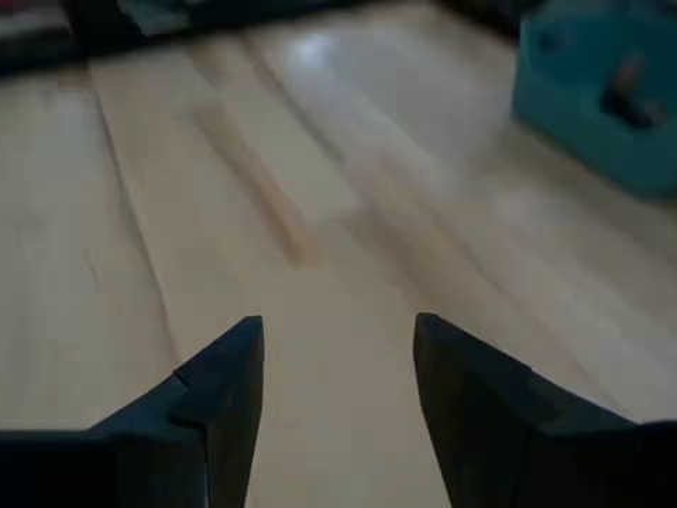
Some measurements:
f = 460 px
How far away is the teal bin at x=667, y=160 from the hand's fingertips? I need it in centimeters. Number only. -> 26.1
